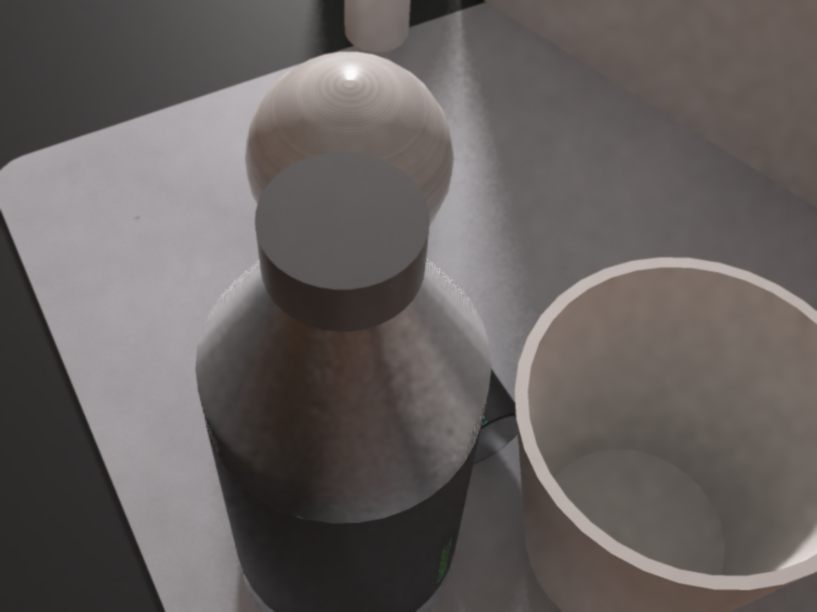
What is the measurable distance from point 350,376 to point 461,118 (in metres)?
0.228

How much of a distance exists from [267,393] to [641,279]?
113 mm

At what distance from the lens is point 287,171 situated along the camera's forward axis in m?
0.192

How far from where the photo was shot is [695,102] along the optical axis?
1.312 ft

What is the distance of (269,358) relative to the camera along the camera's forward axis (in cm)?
20.1

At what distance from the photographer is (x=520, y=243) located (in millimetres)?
377

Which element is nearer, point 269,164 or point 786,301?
point 786,301

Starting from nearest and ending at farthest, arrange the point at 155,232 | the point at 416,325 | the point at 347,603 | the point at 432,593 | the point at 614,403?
the point at 416,325
the point at 347,603
the point at 432,593
the point at 614,403
the point at 155,232

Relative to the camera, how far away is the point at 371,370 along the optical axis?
0.198 meters

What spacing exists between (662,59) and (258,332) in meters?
0.249

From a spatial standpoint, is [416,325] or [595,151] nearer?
[416,325]

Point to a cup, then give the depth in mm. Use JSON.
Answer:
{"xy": [669, 439], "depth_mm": 322}

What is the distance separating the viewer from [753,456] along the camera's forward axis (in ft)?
0.981

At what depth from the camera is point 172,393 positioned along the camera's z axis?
13.32 inches

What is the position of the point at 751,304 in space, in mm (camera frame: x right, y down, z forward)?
(87, 0, 276)

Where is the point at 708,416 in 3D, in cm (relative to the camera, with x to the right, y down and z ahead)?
(8.5, 3.1, 30.7)

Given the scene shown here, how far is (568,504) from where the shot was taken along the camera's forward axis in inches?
9.30

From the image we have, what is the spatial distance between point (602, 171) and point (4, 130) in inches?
8.61
